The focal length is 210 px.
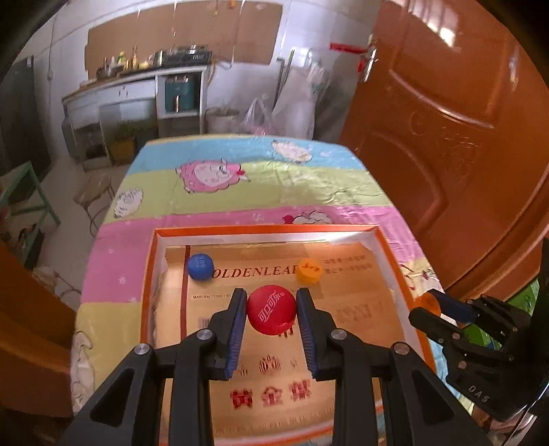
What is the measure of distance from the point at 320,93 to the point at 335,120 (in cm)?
23.6

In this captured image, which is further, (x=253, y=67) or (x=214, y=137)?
(x=253, y=67)

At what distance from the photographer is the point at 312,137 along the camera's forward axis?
1.333 meters

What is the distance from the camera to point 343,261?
0.267 m

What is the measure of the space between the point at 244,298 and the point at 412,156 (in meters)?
0.714

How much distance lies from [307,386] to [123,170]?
71.31 inches

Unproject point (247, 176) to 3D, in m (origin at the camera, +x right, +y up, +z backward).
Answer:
(-0.043, 0.110, -0.357)

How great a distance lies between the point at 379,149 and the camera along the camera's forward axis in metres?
0.692

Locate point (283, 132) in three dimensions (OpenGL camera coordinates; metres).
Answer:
(0.073, 0.703, -1.262)

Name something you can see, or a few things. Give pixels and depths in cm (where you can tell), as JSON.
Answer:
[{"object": "yellow-orange cap", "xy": [308, 271], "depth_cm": 23.4}, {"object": "red bottle cap", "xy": [271, 309], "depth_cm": 11.1}, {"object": "colourful cartoon cloth", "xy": [240, 178], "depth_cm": 35.3}, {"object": "brown wooden door", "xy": [446, 138]}, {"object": "shallow orange-rimmed cardboard box lid", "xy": [150, 274], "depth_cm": 19.0}, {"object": "blue cap", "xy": [200, 266], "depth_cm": 21.6}]

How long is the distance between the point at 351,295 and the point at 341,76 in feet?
5.115

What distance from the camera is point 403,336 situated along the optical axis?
209mm

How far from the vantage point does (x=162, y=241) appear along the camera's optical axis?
8.92 inches

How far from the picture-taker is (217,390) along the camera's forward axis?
15.1 centimetres

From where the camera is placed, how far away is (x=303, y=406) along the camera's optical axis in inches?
6.02

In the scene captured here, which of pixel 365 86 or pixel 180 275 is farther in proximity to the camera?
pixel 365 86

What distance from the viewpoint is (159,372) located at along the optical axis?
62mm

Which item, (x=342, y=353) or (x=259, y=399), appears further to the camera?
(x=259, y=399)
